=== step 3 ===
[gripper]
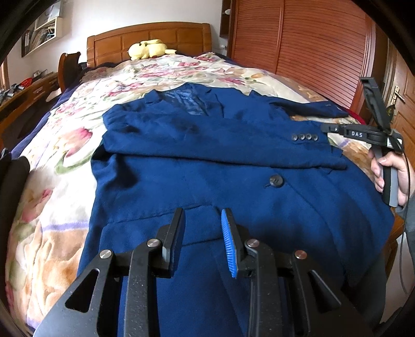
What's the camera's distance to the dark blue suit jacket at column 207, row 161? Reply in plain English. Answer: Approximately 23 cm.
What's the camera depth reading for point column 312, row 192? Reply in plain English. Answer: It's about 18 cm away.
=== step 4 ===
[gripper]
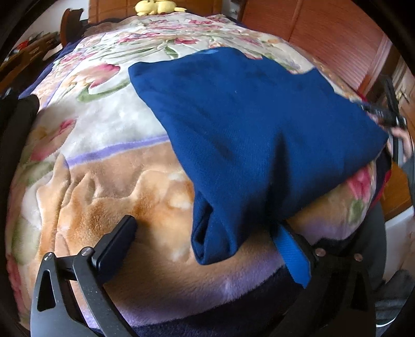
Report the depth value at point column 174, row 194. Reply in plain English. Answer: Roughly 12 cm from the viewpoint.
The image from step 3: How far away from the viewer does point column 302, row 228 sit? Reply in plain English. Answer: It's roughly 14 cm from the lens.
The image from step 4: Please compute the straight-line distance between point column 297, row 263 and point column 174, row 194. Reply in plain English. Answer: My estimate is 9 cm.
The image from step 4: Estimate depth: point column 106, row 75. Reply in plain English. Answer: Close to 24 cm.
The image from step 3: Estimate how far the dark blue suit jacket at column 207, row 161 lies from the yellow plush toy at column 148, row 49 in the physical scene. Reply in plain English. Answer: About 157 cm, straight-line.
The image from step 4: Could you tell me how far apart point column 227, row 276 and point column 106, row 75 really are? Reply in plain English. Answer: ~37 cm
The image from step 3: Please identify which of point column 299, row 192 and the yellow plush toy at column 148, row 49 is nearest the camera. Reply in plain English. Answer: Point column 299, row 192 is closer to the camera.
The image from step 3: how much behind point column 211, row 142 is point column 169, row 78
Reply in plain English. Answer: Around 44 cm deeper.
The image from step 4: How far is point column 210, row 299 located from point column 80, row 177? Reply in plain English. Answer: About 14 cm, straight-line.
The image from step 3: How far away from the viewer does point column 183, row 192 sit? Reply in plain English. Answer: It's 18 cm away.
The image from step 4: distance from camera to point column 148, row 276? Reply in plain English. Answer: Looks like 8 cm.
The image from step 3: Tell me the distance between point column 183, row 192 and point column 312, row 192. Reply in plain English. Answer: Around 17 cm, point to point.
